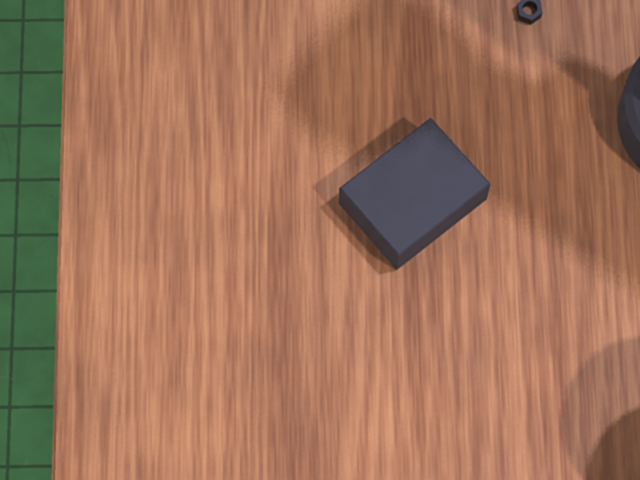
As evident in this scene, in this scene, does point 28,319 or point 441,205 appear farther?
point 28,319

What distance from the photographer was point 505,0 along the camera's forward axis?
1.127 metres

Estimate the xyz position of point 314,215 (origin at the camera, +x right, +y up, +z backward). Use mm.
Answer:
(-3, 13, -1086)

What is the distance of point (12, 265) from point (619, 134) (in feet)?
2.590

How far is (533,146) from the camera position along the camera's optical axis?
1.099m

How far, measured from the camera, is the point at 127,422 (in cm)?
104.9

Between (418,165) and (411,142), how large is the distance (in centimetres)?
1.3

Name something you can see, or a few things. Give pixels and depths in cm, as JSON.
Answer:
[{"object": "box", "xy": [413, 193], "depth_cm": 106.3}]

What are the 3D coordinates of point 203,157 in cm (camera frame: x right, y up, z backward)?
(-6.3, 4.5, -109.7)

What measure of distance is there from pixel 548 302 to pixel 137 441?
0.745ft

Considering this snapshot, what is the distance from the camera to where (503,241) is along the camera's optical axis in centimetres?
108.2

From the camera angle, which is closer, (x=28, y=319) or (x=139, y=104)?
(x=139, y=104)

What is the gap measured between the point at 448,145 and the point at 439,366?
0.382ft

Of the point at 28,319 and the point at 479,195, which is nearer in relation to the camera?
the point at 479,195

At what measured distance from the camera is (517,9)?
44.17 inches

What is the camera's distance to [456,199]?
41.81 inches

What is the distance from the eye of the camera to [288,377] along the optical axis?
105.7cm

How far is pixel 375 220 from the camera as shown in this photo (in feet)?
3.472
